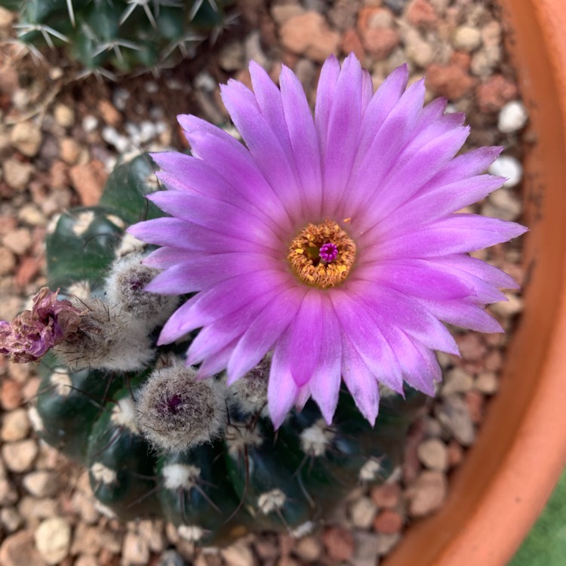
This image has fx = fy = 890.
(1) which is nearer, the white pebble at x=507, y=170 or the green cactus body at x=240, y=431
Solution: The green cactus body
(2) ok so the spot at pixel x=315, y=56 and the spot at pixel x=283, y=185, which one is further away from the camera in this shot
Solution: The spot at pixel x=315, y=56
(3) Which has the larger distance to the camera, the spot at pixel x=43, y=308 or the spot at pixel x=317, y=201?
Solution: The spot at pixel x=317, y=201
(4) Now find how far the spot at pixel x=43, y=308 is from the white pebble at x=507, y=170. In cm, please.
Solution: 11.4cm
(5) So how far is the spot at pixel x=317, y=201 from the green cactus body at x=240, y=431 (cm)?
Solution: 3.9cm
